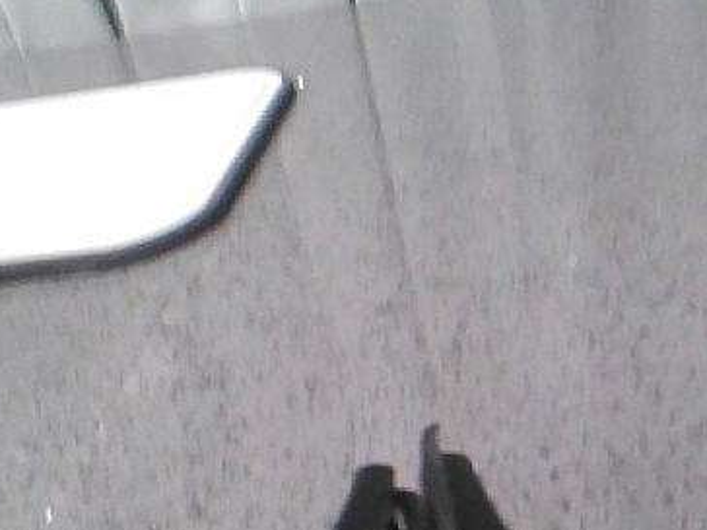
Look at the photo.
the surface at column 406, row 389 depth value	11 inches
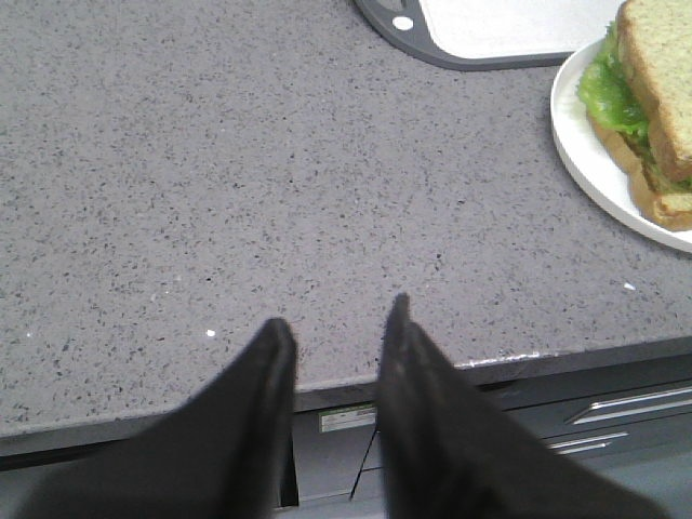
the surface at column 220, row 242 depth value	12 inches
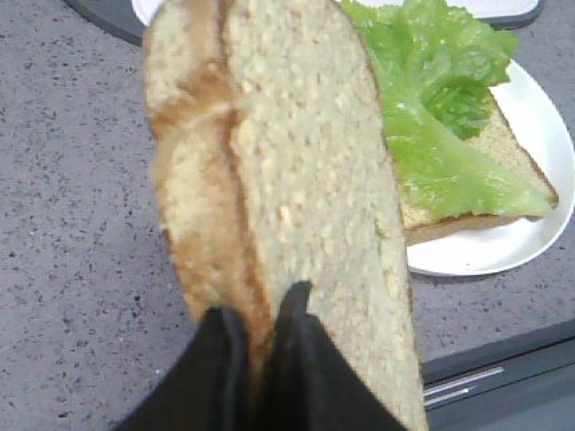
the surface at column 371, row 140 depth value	7 inches
